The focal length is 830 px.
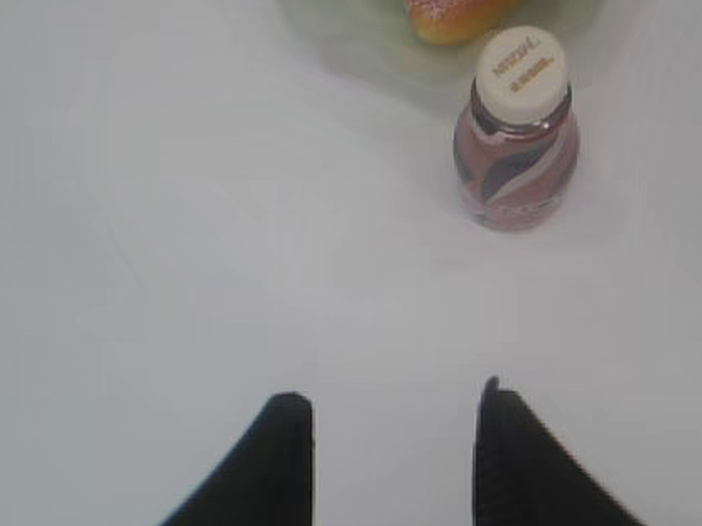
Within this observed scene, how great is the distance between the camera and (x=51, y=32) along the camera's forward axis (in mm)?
503

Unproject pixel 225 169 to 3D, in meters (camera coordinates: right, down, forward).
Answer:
(-0.071, -0.053, 0.471)

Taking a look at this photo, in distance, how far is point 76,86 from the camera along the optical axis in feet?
1.624

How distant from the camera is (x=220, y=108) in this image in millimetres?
477

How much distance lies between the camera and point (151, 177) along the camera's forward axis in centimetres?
47.9

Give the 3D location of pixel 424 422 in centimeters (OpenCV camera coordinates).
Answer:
(3.8, 8.2, 43.2)

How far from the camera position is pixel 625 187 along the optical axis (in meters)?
0.431

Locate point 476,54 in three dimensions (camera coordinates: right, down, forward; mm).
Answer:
(66, -109, 428)

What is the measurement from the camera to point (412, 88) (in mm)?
458

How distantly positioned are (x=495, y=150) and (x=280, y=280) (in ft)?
0.564

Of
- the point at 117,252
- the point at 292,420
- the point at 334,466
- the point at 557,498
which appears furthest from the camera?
the point at 117,252

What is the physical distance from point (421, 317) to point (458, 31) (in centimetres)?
15.1

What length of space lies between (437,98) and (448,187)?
5.1cm

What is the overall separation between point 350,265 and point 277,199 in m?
0.056

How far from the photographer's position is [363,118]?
46.1 centimetres

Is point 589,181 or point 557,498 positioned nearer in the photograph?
point 557,498

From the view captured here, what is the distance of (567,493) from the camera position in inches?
3.54

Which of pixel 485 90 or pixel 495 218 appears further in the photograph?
pixel 495 218

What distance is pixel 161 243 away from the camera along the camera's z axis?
0.472 meters

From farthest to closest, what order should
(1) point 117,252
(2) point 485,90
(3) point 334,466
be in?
1. (1) point 117,252
2. (3) point 334,466
3. (2) point 485,90

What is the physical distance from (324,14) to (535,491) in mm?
384

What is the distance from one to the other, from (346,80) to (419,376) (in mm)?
170

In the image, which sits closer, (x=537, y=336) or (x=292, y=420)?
(x=292, y=420)
